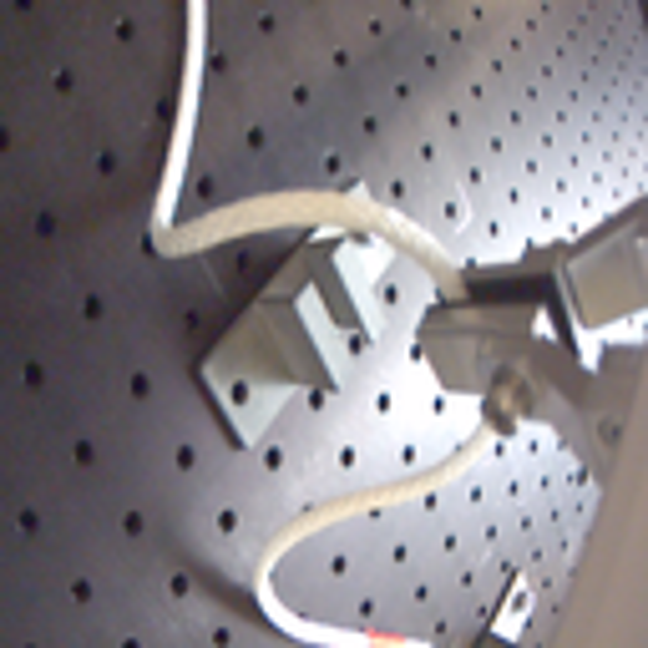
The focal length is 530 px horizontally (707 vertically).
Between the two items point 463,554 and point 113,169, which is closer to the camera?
point 113,169

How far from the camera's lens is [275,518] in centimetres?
19.7

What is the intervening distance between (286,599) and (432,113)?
176 millimetres

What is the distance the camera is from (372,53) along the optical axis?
0.219 meters

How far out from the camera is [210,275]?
7.06 inches

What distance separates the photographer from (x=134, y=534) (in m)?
0.166

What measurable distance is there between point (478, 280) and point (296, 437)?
9.6cm

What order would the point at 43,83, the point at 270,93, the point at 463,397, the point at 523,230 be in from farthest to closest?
1. the point at 523,230
2. the point at 463,397
3. the point at 270,93
4. the point at 43,83

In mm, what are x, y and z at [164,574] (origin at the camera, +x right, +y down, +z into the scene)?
(-57, 64, 171)

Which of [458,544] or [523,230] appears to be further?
[523,230]

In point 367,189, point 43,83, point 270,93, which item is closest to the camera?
point 43,83

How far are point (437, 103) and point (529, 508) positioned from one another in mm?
185

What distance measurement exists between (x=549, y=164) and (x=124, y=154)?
0.250 m

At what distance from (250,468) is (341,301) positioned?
56mm

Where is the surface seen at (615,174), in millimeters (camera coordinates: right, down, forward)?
(220, -89, 364)

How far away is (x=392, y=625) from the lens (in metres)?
0.234

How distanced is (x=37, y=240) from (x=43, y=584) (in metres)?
0.082

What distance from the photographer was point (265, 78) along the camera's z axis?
189mm

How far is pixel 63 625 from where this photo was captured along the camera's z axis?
0.149m

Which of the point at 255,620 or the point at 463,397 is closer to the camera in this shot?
the point at 255,620

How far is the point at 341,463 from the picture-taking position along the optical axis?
215mm

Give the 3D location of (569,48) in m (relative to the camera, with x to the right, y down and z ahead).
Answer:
(0.166, -0.145, 0.323)

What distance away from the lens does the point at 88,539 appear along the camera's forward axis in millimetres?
155
